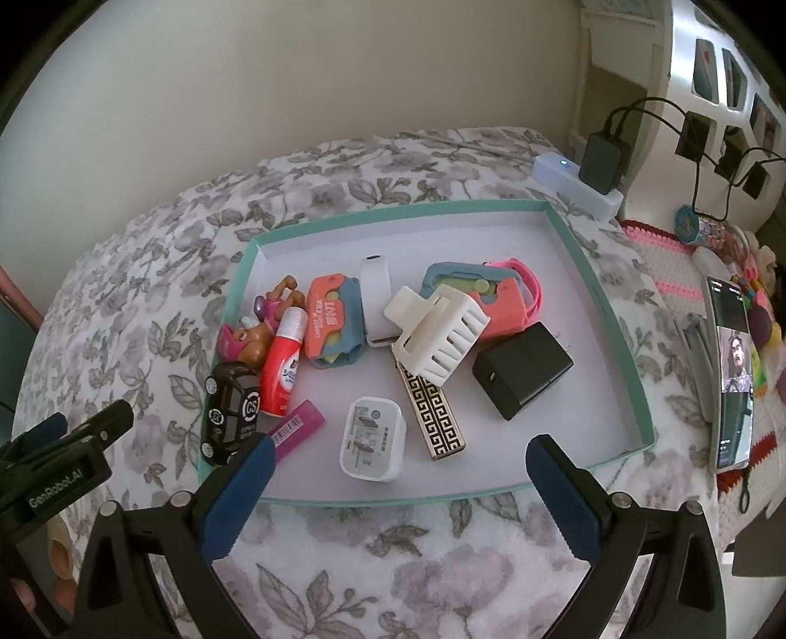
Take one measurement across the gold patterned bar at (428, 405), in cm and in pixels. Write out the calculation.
Physical size ≈ 2.0 cm
Endpoints: (414, 412), (446, 399)
Size in the image = sqrt((446 - 414)^2 + (412 - 399)^2) = 35 px
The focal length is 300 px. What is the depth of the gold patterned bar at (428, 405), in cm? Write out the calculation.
Depth = focal length * physical size / size in the image = 300 * 2.0 / 35 = 17.1 cm
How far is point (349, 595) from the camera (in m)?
0.136
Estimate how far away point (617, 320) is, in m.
0.172
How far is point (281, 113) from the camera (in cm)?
38.4
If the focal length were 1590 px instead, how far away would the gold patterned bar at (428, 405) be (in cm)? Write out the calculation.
Depth = focal length * physical size / size in the image = 1590 * 2.0 / 35 = 90.9 cm
